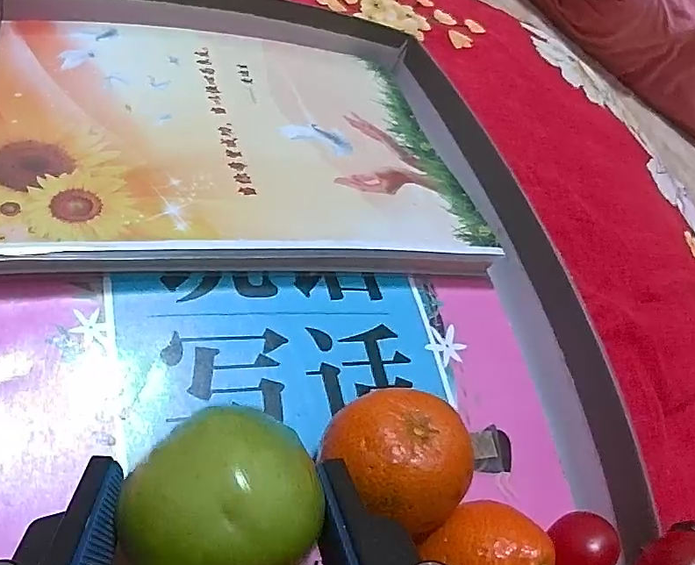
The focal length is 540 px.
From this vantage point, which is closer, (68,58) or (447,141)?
(68,58)

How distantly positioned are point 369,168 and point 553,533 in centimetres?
16.0

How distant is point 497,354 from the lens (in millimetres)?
215

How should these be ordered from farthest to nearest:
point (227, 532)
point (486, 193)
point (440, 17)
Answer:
point (440, 17), point (486, 193), point (227, 532)

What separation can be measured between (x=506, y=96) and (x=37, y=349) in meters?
0.323

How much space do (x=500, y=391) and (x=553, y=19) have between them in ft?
1.949

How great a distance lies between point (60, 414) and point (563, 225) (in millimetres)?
266

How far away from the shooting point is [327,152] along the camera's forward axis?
22.4 cm

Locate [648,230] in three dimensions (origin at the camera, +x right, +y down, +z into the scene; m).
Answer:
(0.215, -0.040, 0.340)

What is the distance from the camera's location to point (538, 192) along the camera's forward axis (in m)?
0.295

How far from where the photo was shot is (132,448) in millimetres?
129

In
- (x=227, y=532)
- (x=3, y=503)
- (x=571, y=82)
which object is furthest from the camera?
(x=571, y=82)

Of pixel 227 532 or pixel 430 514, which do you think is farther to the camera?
pixel 430 514

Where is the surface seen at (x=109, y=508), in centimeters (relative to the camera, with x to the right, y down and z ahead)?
(-4.7, 4.6, 9.5)

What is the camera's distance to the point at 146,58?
0.212 meters

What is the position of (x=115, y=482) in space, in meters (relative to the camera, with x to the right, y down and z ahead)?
(-0.048, 0.042, 0.101)

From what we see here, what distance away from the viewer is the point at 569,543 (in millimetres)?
155

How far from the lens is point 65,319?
5.49 inches

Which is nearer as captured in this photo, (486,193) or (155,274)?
(155,274)

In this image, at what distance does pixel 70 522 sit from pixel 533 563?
0.110 metres

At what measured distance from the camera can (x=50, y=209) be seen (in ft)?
0.475

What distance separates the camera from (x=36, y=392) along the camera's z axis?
0.408 feet
